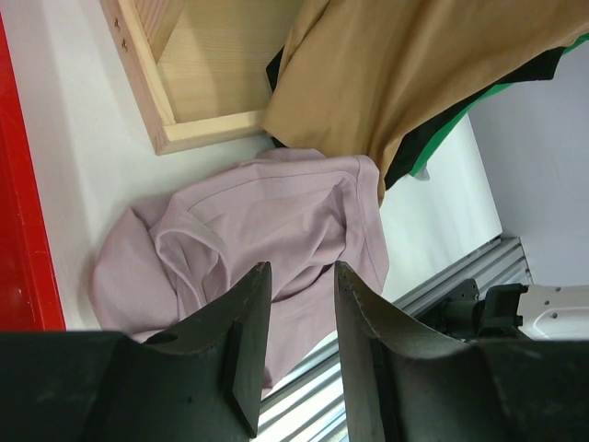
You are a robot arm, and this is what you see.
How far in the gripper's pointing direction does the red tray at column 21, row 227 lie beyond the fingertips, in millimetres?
76 mm.
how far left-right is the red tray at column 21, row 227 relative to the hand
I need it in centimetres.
19.9 cm left.
